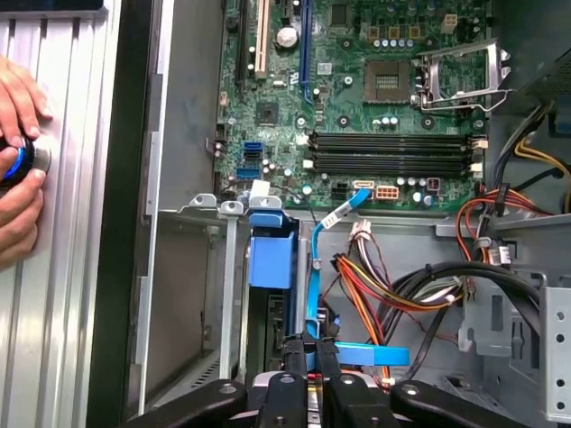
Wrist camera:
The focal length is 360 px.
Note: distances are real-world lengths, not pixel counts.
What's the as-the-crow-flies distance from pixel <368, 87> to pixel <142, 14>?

Around 21.0 centimetres.

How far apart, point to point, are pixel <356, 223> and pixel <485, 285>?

That's roughly 11.5 centimetres.

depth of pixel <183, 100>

27.8 centimetres from the camera.

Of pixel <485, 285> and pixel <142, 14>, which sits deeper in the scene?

Pixel <485, 285>.

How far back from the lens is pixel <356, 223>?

That's 32.8 centimetres.

